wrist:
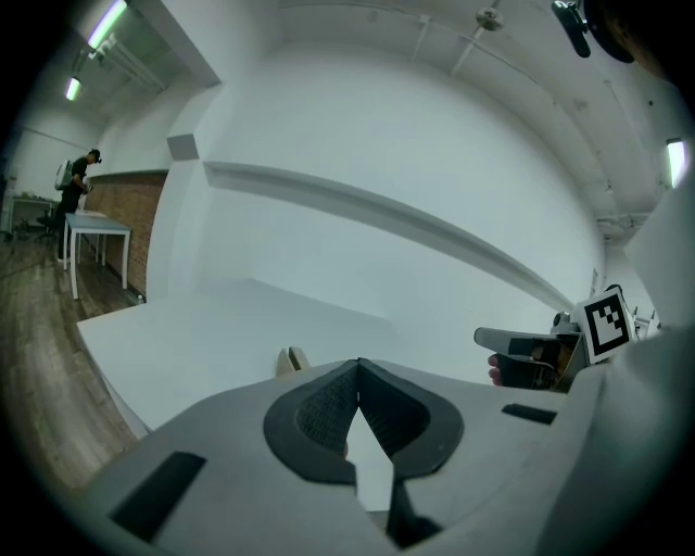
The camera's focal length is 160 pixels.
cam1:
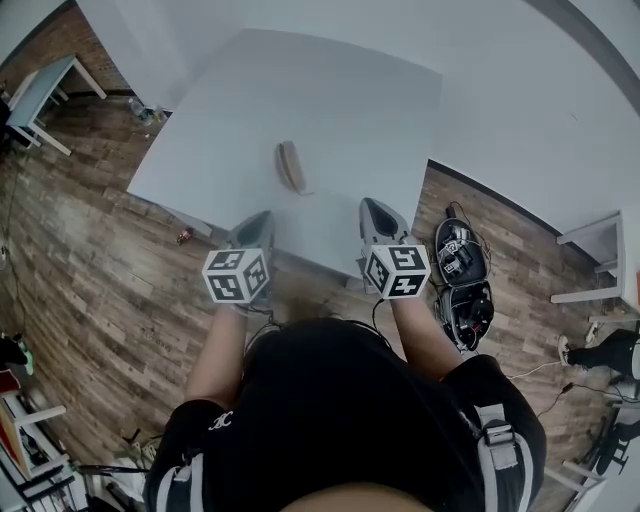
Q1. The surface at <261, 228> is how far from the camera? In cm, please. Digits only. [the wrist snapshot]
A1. 104.8

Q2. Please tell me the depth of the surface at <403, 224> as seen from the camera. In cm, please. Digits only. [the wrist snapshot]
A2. 106.5

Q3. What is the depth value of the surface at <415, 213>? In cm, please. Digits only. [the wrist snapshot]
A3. 98.3

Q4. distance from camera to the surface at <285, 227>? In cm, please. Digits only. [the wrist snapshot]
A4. 105.2

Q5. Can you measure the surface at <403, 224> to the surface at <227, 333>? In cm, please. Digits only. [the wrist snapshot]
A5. 111.7

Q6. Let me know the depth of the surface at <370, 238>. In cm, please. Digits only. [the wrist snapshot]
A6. 107.2

